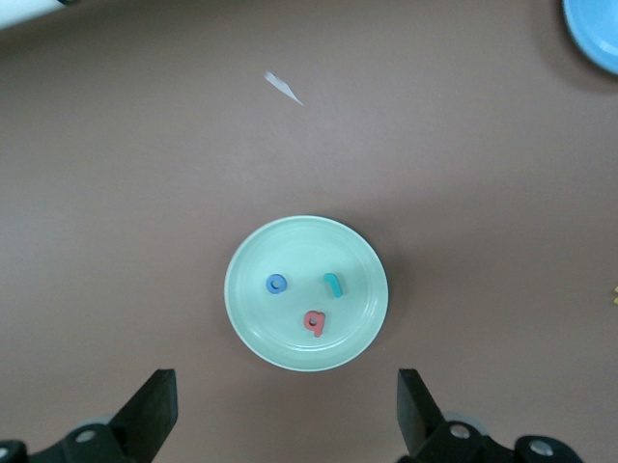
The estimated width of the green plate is 19.7 centimeters.
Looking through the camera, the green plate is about 46.6 centimeters away.
